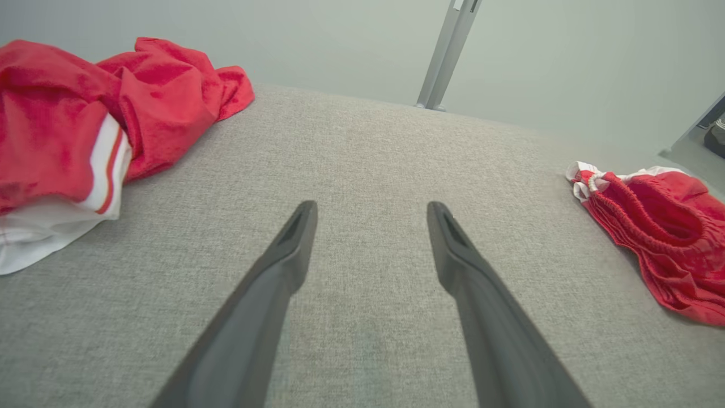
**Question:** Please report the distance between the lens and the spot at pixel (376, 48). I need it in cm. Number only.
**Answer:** 59.8

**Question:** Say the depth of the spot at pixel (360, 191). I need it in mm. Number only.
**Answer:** 213

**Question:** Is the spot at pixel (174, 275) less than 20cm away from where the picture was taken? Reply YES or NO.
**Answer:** YES

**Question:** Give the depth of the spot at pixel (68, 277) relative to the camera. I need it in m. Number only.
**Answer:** 0.131

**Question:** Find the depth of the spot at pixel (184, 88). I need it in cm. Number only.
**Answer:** 21.3

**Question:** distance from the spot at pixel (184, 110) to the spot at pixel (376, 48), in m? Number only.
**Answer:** 0.501

